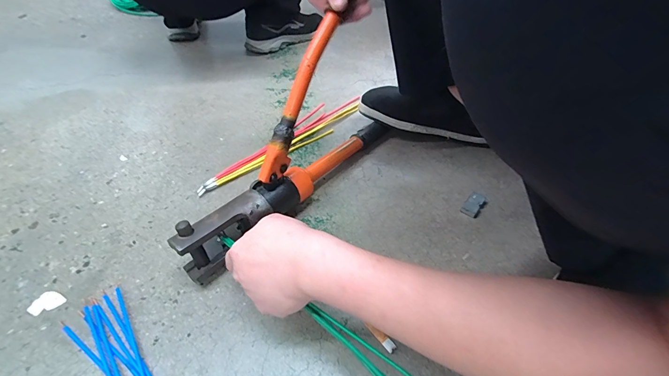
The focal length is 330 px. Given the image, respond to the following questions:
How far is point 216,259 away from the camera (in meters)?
0.42

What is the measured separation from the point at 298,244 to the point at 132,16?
3.801 feet

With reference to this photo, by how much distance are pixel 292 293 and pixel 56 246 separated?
0.39m

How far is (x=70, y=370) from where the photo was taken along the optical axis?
35.4cm

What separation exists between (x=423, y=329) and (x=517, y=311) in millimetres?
64

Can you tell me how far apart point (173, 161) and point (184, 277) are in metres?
0.24

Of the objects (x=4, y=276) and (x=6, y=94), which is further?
(x=6, y=94)

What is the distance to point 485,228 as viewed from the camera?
477mm

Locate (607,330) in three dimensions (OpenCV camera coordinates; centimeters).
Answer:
(15.5, 8.1, 18.6)

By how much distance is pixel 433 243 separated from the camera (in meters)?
0.46

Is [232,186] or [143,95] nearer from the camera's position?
[232,186]

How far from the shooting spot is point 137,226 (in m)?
0.48

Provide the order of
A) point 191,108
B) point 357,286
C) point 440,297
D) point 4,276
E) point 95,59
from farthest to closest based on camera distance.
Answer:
1. point 95,59
2. point 191,108
3. point 4,276
4. point 357,286
5. point 440,297

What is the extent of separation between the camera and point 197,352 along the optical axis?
0.37m

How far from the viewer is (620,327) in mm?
186

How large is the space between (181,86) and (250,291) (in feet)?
2.01

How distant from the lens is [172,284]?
421mm

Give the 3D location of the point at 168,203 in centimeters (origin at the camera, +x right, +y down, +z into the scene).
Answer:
(-25.9, 2.4, 51.3)

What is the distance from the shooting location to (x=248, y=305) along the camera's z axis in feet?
1.31

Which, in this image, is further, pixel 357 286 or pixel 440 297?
pixel 357 286

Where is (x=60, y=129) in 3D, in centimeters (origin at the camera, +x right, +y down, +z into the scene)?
(-54.0, -11.5, 64.7)

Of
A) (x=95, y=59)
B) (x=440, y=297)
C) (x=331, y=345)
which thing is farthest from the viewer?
(x=95, y=59)

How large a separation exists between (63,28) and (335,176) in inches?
41.15
